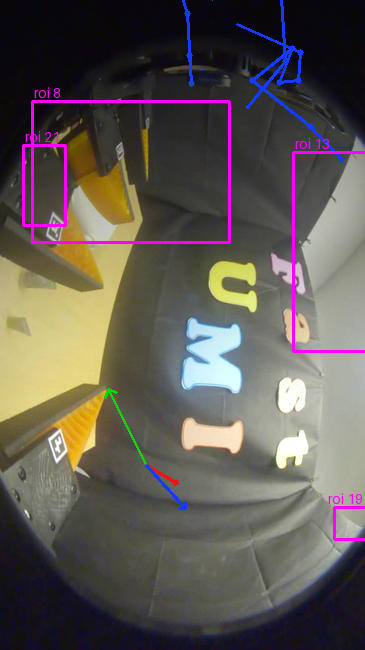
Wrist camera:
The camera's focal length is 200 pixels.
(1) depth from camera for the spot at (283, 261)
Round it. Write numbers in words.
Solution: One hundred ten centimetres
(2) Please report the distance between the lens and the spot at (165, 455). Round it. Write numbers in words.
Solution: Sixty-eight centimetres
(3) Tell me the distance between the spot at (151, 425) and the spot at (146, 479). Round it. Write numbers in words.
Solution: Twenty-six centimetres
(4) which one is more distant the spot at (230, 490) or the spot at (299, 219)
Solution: The spot at (299, 219)
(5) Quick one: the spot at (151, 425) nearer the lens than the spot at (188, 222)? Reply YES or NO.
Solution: YES
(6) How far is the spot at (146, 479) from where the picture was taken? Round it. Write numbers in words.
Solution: Sixty-three centimetres
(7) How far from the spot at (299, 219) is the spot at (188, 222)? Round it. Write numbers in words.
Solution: One hundred seven centimetres
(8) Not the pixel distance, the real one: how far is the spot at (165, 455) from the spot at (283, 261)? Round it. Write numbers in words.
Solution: One hundred forty-one centimetres
